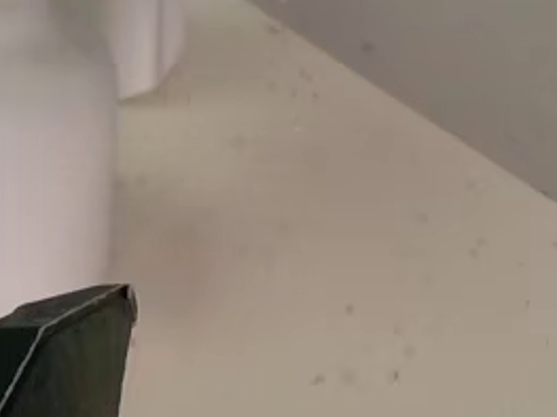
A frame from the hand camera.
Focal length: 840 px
camera range to the point at (420, 170):
449 millimetres
the point at (15, 30) / the point at (73, 138) distance:
38 millimetres
range to the point at (291, 138):
439 millimetres
the point at (15, 30) depth estimate:
244 millimetres
camera range gap the point at (346, 324) over the point at (56, 83):
115 millimetres
greater camera distance (the point at (73, 138), the point at (308, 352)):
the point at (308, 352)
estimated 3D distance, the point at (420, 170) to the point at (56, 83):
243 millimetres
